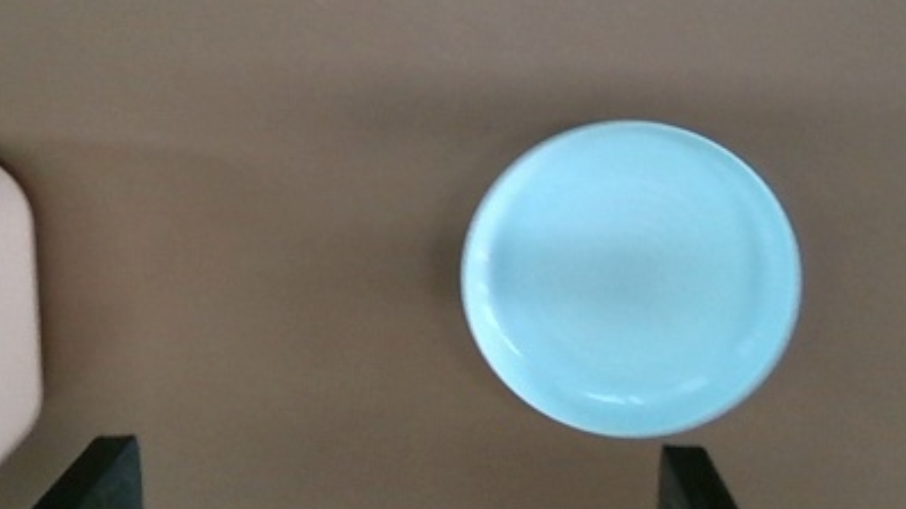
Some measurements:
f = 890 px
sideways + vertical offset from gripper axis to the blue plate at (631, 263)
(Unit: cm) Right: 10.8 cm / down: 4.9 cm
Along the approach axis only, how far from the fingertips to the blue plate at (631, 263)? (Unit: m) About 0.339 m
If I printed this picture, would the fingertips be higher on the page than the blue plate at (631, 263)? No
